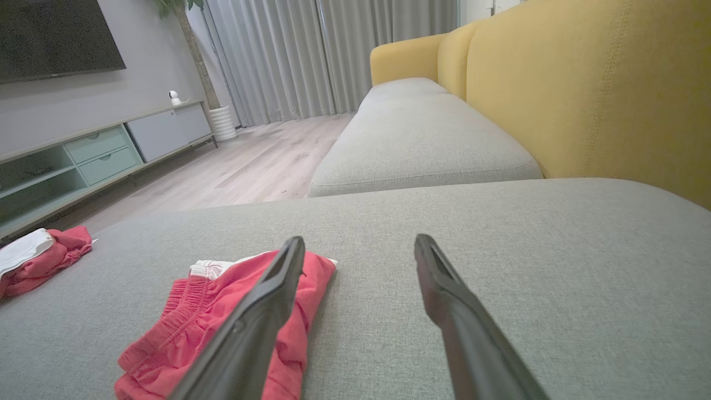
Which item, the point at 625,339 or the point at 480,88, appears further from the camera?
the point at 480,88

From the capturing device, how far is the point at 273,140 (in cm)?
284.0

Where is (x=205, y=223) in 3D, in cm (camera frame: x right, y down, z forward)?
(-26.0, 0.1, 47.1)

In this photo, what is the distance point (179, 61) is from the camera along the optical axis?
9.503ft

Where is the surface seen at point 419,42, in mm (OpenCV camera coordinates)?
(569, -1616, 2423)

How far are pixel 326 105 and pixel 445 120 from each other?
3.118 metres

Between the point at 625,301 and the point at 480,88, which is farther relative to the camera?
the point at 480,88

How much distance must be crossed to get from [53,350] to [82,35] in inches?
110.33

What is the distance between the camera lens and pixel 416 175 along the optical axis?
61.4cm

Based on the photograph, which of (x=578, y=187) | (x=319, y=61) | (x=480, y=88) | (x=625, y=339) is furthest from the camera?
(x=319, y=61)

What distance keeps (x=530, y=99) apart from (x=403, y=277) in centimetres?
66.2

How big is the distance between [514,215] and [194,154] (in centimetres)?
329.5

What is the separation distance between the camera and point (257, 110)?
151.35 inches

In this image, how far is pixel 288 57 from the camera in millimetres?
3437

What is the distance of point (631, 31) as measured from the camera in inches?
15.49

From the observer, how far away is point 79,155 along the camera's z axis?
1.674 metres

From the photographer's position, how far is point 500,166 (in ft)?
1.929

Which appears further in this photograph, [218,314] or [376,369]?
[218,314]

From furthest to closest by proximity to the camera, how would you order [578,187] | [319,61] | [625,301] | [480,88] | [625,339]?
[319,61], [480,88], [578,187], [625,301], [625,339]

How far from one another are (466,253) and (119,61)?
313.5 centimetres

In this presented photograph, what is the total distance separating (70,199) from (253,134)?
2007mm

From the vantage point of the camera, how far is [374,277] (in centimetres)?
27.8

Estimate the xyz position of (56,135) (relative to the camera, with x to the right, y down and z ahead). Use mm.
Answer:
(-2105, -615, 1817)
